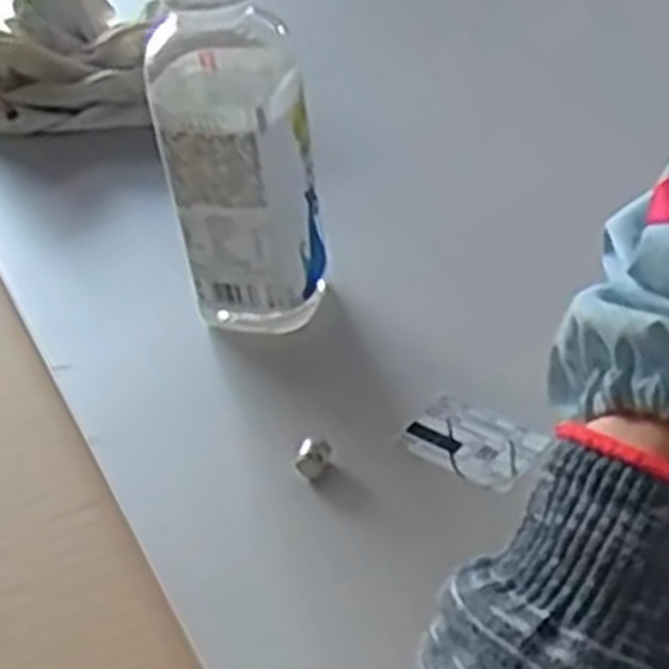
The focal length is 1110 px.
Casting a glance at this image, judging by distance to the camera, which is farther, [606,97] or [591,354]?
[606,97]

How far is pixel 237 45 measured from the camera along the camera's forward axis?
52.6cm

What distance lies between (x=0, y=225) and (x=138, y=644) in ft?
1.08

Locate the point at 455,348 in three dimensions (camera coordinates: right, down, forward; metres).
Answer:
(0.102, 0.011, 0.925)

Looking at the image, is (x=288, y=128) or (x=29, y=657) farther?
(x=288, y=128)

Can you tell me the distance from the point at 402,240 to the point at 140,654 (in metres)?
0.51

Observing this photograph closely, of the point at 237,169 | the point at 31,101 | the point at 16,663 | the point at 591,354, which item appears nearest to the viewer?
the point at 591,354

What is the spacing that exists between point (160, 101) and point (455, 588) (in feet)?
0.90

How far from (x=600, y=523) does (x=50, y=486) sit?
29.5 cm

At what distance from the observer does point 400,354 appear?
0.91 metres

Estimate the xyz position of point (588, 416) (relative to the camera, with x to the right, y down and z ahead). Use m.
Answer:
(0.078, 0.025, 0.338)

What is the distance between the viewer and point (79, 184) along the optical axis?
0.71m

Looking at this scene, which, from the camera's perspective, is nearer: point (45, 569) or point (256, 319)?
point (45, 569)

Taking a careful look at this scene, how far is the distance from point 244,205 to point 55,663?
8.32 inches

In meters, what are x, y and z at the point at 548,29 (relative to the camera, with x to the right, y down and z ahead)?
(0.170, -0.241, 0.876)

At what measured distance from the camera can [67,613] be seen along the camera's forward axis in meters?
0.46

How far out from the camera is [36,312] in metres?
0.61

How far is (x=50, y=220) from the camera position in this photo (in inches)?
26.94

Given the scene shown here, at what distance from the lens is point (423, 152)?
2.841ft

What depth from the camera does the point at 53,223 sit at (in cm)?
68.2

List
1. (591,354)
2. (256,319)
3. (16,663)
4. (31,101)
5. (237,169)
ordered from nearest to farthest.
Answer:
(591,354) → (16,663) → (237,169) → (256,319) → (31,101)

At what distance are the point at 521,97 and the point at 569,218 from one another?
118 millimetres

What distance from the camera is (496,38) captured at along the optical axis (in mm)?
862
